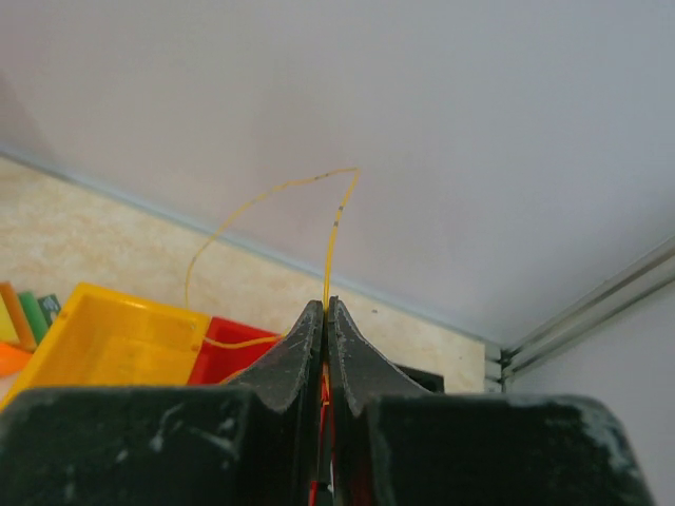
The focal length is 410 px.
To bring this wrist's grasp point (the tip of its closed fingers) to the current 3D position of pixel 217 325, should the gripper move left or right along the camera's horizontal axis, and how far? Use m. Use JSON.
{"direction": "left", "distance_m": 0.107}

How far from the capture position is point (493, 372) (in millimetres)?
569

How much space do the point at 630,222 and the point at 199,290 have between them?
1.518 ft

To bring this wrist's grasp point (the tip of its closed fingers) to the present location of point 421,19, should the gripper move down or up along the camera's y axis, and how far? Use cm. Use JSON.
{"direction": "up", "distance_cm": 20.0}

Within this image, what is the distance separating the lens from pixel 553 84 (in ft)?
1.058

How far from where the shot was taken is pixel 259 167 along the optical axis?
0.453 meters

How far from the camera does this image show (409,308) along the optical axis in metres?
0.569

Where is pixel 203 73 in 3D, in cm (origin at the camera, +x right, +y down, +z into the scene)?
(-12.6, -17.2, 38.4)

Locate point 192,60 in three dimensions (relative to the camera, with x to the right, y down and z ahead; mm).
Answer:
(-133, -180, 377)

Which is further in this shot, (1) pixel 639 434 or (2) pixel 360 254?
(2) pixel 360 254

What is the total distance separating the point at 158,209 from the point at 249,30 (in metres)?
0.278

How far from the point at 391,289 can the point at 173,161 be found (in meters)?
0.315

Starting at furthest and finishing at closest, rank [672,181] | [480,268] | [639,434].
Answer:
[480,268]
[639,434]
[672,181]

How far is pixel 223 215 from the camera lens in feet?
1.724

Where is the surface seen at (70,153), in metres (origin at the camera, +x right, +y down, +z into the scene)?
(-0.331, -0.128, 0.506)

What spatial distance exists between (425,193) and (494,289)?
0.562 ft

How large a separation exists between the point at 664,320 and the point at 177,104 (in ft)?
1.751

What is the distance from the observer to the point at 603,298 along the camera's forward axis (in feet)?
1.515

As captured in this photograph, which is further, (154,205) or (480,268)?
(154,205)

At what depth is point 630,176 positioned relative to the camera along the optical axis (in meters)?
0.364

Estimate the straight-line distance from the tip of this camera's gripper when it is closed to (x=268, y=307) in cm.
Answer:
36.4

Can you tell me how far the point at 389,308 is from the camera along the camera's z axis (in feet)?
1.833

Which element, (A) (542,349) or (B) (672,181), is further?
(A) (542,349)

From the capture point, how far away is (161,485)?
0.029 metres

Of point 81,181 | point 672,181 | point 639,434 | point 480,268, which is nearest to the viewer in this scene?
point 672,181

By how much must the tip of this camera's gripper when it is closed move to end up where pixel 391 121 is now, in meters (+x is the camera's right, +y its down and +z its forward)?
(0.054, -0.144, 0.229)

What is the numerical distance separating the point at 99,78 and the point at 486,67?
372 mm
